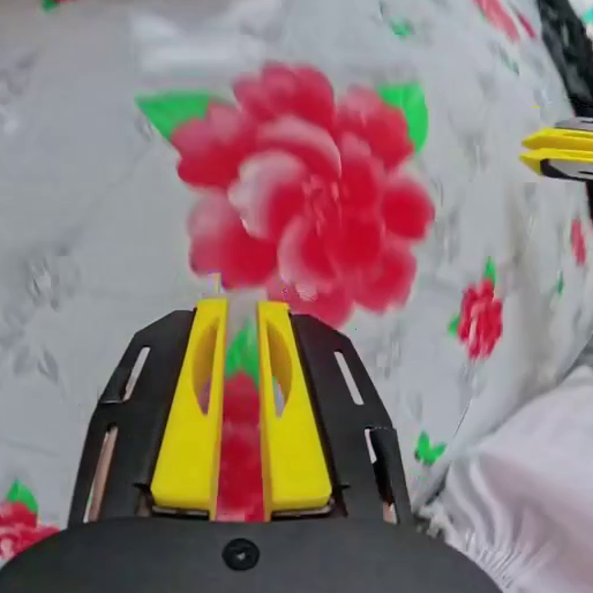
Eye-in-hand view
The camera is separated from the spot at (210, 113) by 11.8 cm.
The spot at (127, 274) appears at a camera distance of 10.7 cm.
The spot at (285, 87) sits 13.1 cm from the camera.
Between the spot at (13, 463) and the spot at (120, 290), the distance is 8.6 cm.
The spot at (120, 290) has a depth from the camera of 10.6 cm.
The z-distance from the camera to the spot at (13, 463) is 8.6 cm.
Seen from the camera, the spot at (211, 139) lies at a depth of 11.8 cm.
